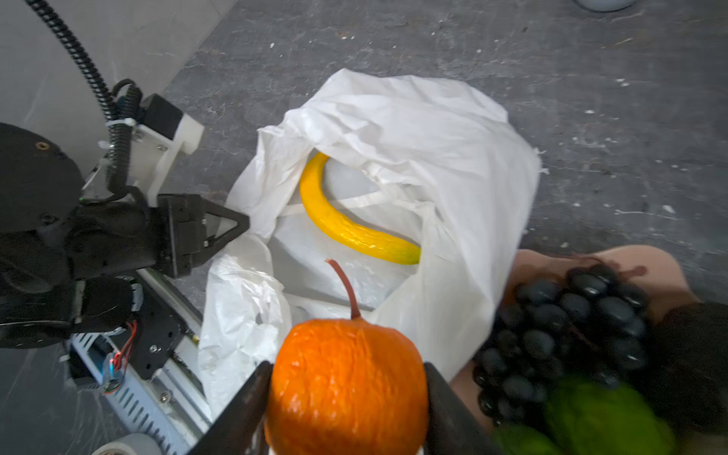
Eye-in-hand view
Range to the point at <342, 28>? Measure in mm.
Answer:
About 421 mm.
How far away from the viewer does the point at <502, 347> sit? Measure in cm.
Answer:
About 18.5 cm.
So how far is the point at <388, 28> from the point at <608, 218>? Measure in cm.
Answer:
Around 37.7 cm, point to point.
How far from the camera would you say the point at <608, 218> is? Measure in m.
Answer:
The depth is 0.263 m.
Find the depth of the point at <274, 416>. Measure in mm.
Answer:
I'd estimate 74 mm.
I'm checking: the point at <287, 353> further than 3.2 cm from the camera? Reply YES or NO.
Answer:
YES
